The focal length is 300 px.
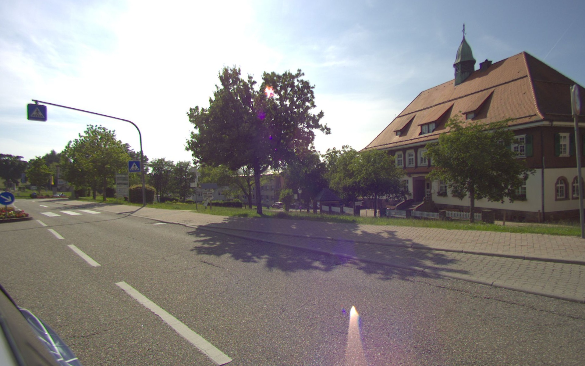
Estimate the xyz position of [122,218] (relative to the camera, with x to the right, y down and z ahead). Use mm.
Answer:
(-8201, 1776, 15088)

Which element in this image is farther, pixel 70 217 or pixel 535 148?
pixel 535 148

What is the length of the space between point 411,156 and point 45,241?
128 ft

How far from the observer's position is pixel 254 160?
13.3 metres

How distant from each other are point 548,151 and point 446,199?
424 inches

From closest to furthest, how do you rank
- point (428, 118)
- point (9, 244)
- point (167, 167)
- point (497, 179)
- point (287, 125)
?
point (9, 244), point (287, 125), point (497, 179), point (428, 118), point (167, 167)

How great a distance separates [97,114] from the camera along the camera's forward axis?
19196mm

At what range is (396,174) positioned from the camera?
109ft

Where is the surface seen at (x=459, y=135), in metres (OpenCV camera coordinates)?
(13.64, -3.55, 24.19)

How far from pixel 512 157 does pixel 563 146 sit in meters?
8.40

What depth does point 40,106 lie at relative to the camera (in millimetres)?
16682

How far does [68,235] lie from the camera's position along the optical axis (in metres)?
9.70

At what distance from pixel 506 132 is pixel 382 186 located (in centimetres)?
1126

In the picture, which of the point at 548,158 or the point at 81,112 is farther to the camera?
the point at 548,158

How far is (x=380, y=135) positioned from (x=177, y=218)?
134ft

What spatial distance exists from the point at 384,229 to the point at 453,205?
1133 inches

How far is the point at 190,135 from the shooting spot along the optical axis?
1396 centimetres

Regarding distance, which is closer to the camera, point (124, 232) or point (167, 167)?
point (124, 232)

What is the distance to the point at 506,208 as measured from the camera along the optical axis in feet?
90.2

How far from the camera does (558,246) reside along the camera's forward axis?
20.0ft

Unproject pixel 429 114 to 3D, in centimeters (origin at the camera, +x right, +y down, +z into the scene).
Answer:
(1873, -872, 4023)

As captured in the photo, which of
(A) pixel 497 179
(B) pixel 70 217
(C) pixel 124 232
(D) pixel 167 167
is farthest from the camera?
(D) pixel 167 167

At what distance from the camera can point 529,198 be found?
25522 millimetres
